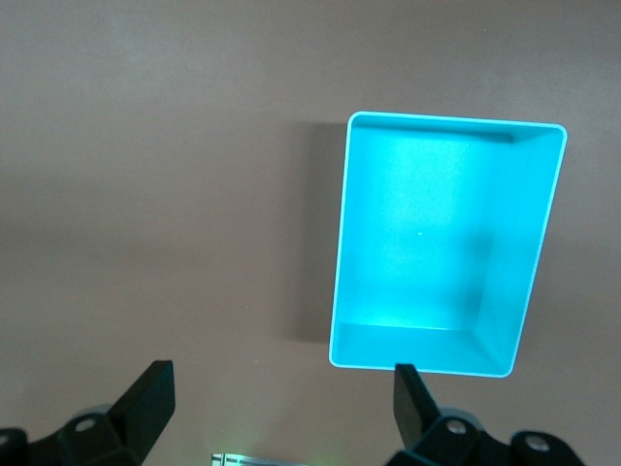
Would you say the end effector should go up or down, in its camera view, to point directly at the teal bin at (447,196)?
up

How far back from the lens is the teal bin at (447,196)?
52.8 cm

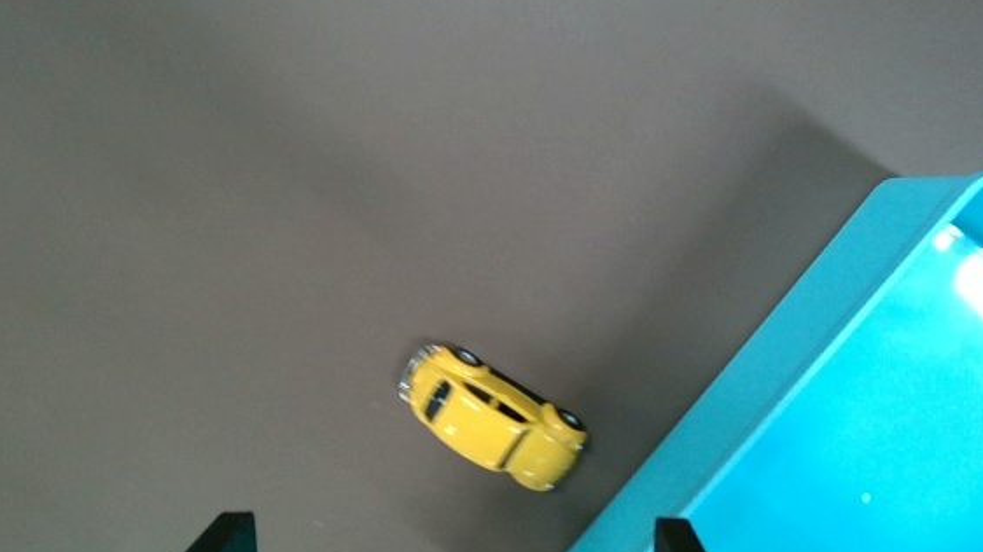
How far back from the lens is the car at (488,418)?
37.0 cm

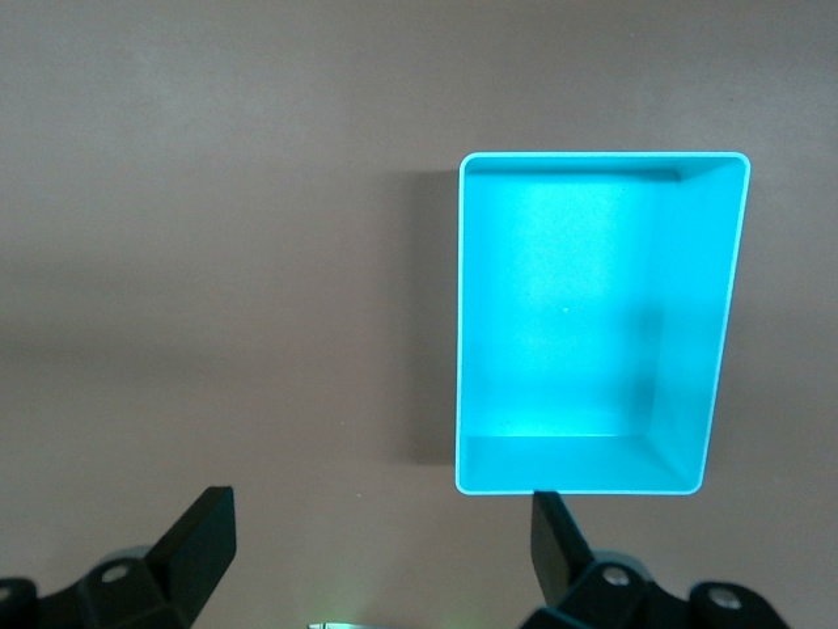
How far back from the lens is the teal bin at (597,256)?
53.4 cm

